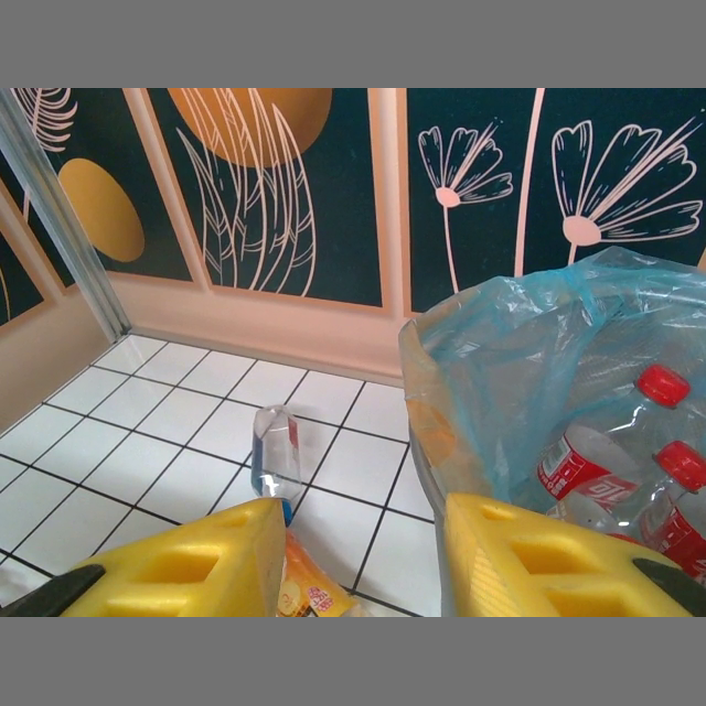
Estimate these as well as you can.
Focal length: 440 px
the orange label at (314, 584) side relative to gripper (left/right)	left
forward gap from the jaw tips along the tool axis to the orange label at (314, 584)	8 inches
